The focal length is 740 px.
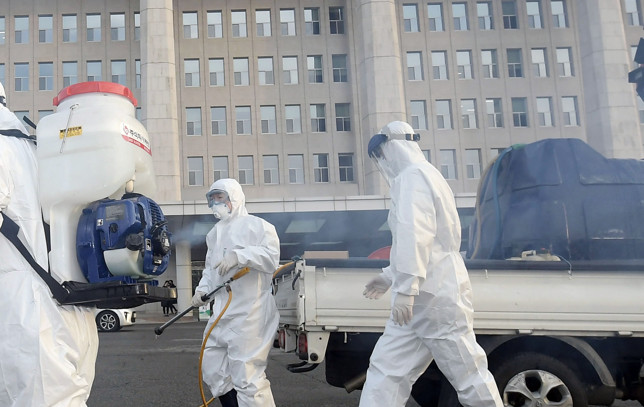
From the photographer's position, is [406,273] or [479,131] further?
[479,131]

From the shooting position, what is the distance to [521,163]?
21.3 ft

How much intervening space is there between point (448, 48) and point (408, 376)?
4294cm

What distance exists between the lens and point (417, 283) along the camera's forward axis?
14.7ft

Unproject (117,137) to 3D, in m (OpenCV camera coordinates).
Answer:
(-0.81, -0.26, 2.85)

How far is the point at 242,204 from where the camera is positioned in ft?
20.2

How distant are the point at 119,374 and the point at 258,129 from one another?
113 feet

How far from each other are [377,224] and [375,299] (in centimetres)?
2820

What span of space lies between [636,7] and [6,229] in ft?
166

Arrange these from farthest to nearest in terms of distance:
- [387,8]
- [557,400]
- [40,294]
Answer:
[387,8]
[557,400]
[40,294]

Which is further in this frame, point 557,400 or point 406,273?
point 557,400

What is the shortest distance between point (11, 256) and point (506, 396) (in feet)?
12.4

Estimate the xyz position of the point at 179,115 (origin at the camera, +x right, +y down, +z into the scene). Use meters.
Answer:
(-8.28, -5.09, 42.31)

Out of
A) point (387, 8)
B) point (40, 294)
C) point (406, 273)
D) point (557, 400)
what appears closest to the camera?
point (40, 294)

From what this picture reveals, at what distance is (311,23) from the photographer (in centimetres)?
4525

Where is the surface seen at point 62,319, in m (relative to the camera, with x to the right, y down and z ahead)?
(-0.95, 0.43, 2.60)

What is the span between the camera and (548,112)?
46.6 m

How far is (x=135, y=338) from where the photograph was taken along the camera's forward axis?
18.0 metres

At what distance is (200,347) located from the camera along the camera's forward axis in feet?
42.5

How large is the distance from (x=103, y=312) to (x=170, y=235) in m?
17.3

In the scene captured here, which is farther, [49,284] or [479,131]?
[479,131]

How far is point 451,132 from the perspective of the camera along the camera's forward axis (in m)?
45.2

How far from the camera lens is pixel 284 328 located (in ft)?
19.3
